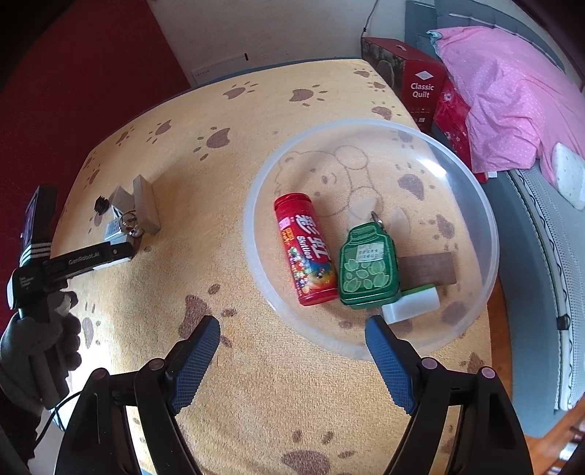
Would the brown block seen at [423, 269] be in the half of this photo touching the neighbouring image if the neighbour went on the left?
No.

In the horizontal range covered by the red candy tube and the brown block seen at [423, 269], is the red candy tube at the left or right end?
Left.

